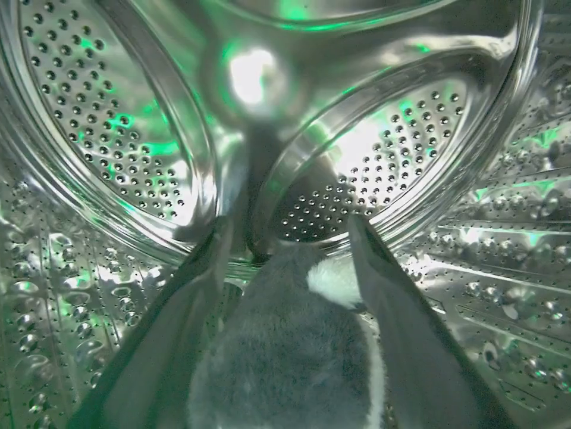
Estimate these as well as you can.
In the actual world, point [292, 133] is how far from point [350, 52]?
I'd say 9.8 centimeters.
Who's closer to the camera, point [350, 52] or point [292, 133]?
I'd say point [350, 52].
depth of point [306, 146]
32.9 centimeters.
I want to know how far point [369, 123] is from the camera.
It's roughly 31.9 centimeters from the lens.
